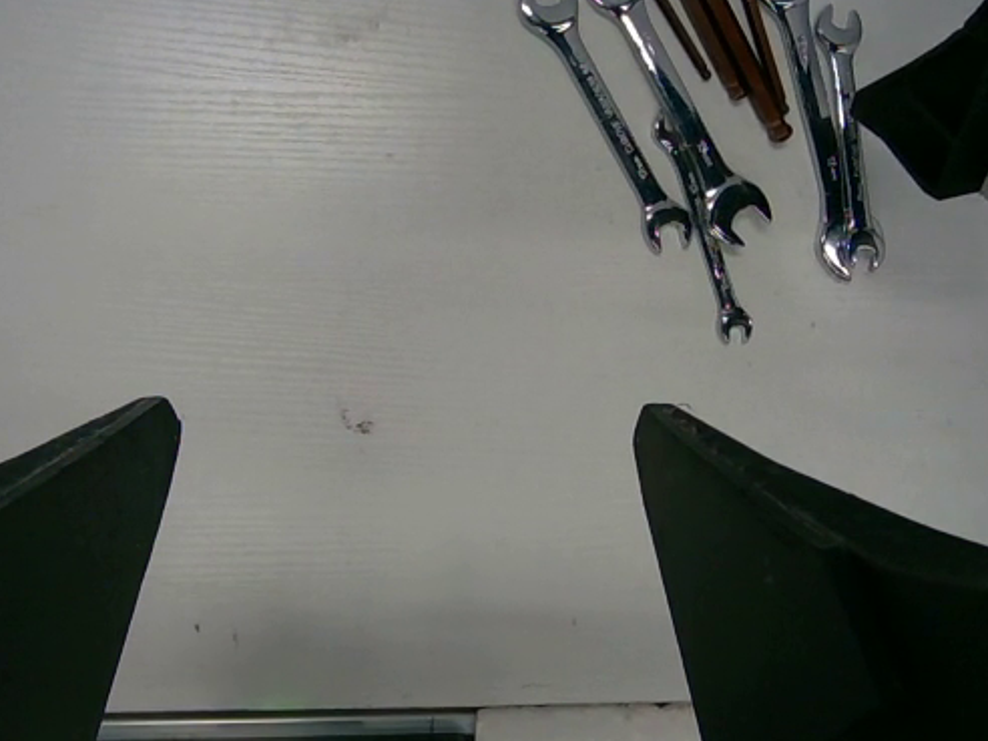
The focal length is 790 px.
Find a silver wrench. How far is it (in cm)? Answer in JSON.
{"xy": [551, 23], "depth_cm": 37.6}
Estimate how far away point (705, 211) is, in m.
0.385
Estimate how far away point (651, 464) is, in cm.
13.9
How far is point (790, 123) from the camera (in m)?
0.391
